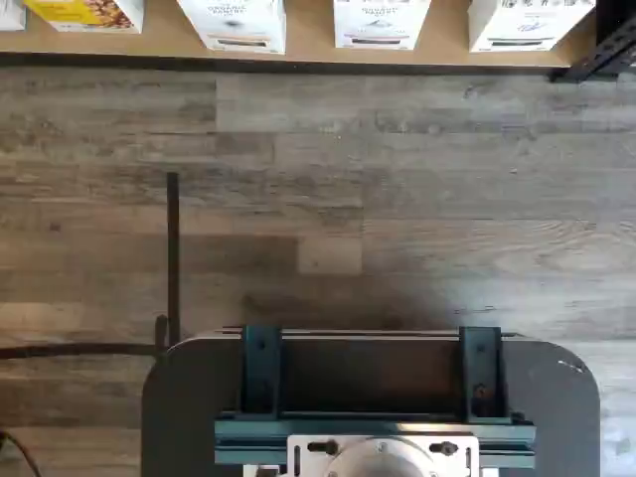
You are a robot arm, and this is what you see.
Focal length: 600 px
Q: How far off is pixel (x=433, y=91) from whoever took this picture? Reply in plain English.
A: That's 99.5cm.
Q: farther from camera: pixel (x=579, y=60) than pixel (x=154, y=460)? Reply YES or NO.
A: YES.
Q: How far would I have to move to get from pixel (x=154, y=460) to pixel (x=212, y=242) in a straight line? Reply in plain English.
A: Looks like 41.1cm.
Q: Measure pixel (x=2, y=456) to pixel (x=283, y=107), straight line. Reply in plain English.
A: Somewhere around 74.5cm.
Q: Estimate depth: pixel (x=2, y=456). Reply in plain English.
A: 99.9cm.
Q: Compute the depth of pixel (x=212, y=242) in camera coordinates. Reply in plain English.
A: It's 99.9cm away.
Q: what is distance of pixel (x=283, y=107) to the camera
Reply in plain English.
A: The depth is 99.9cm.
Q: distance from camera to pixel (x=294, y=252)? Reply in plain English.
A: 99.5cm or so.
